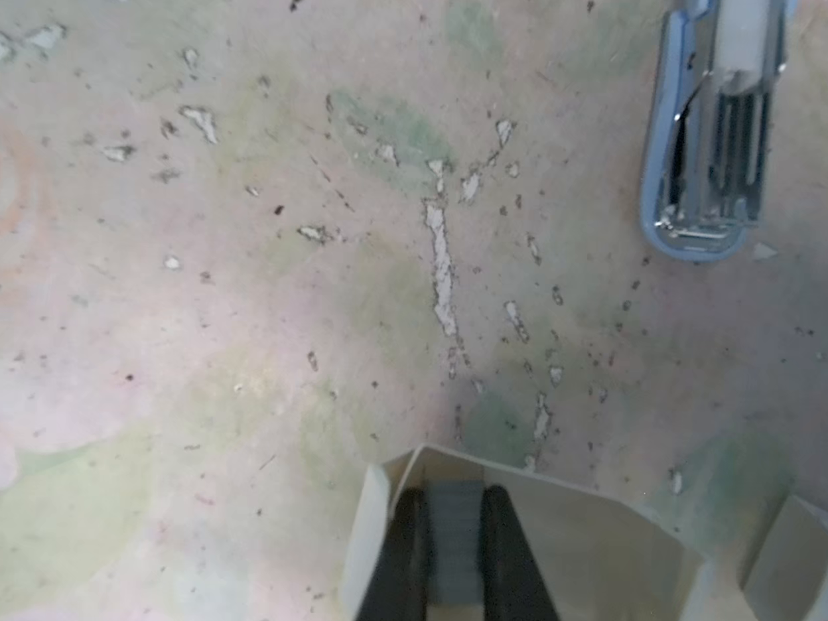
to reach the blue stapler near (x=711, y=127) do the jaws go right? Answer: yes
how far sideways is the staples near (x=456, y=555) from the tool tip
Answer in millimetres. Roughly is fine. Answer: right by 2mm
In the camera on the hand, the blue stapler near (x=711, y=127) is how much up or down from the gripper center line? Answer in millimetres. Roughly is fine. Answer: up by 65mm
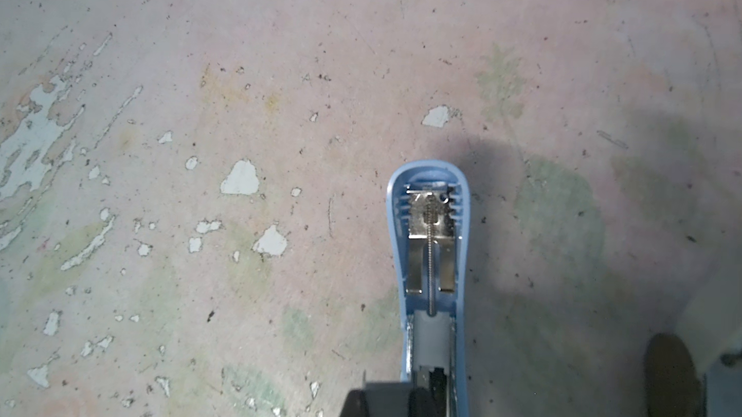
to reach the open light-blue plastic stapler near (x=432, y=260) do the jaws go right? Answer: yes
In the camera on the hand, the open light-blue plastic stapler near (x=432, y=260) is how much up or down from the gripper center line? Answer in millimetres. Roughly is fine. Answer: up by 13mm
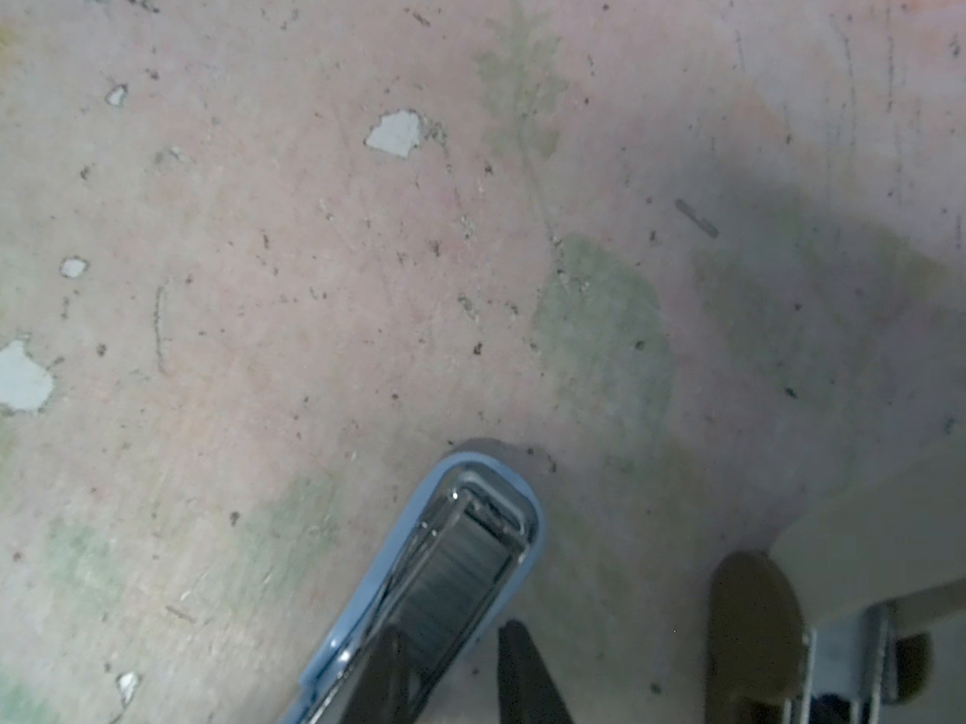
In the camera on the hand, the open stapler near (x=475, y=509) is how much up or down from the gripper center line? Answer in millimetres. Roughly is fine. Answer: up by 8mm
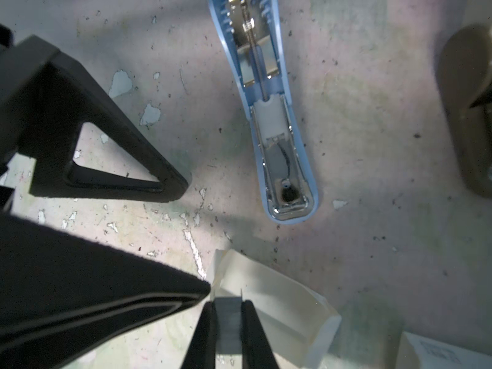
In the camera on the hand, the blue plastic stapler near (x=277, y=128) is how much up or down from the gripper center line? Answer in millimetres. Roughly is fine. Answer: up by 68mm
